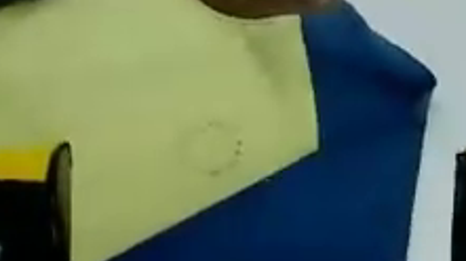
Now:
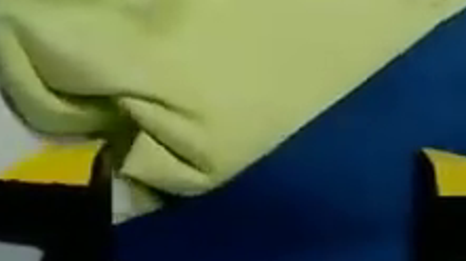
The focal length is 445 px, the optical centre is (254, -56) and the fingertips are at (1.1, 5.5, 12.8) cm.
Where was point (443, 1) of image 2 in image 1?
[229, 168]
